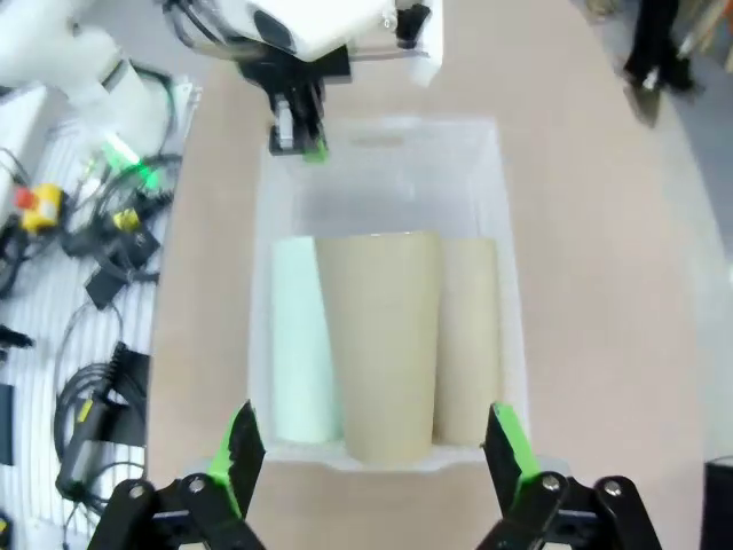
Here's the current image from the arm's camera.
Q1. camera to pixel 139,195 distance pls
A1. ~23.5 inches.

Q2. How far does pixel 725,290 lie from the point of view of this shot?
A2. ~46.9 inches.

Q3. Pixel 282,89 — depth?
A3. ~10.2 inches.

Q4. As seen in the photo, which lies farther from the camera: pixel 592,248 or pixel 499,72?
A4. Pixel 499,72.

